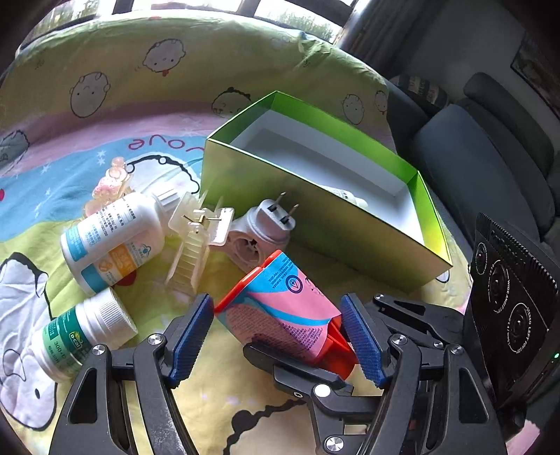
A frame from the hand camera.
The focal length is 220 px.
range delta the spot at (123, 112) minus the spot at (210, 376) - 11.4 centimeters
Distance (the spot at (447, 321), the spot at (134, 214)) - 22.3 centimeters
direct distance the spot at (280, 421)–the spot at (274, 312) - 10.2 centimeters
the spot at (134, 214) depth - 11.8 centimeters
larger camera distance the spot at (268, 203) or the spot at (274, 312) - the spot at (268, 203)
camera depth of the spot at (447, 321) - 10.7 centimeters
